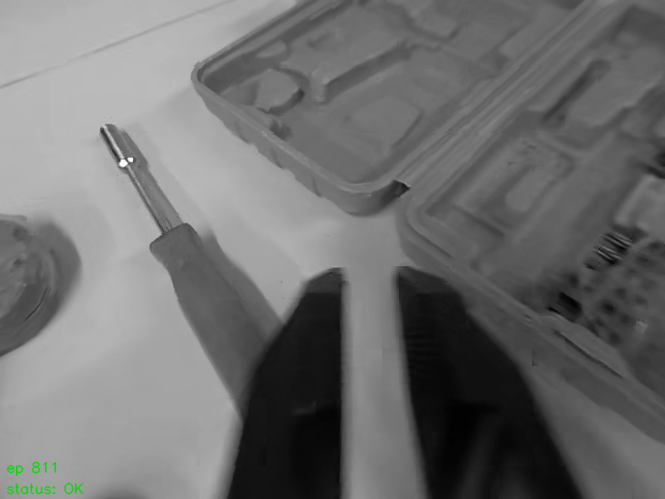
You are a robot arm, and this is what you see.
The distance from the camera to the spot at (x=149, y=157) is 0.195 m.
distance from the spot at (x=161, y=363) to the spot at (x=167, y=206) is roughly 0.071 m
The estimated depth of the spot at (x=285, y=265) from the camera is 0.158 m.
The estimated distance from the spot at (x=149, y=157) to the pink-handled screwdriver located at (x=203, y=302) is 0.098 m.
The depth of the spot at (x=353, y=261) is 0.156 m.
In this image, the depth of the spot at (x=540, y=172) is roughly 0.164 m.
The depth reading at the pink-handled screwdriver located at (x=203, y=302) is 0.134 m.
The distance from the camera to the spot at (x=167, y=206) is 0.177 m.
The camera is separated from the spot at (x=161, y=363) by 0.140 m.
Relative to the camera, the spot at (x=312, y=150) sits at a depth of 0.185 m.
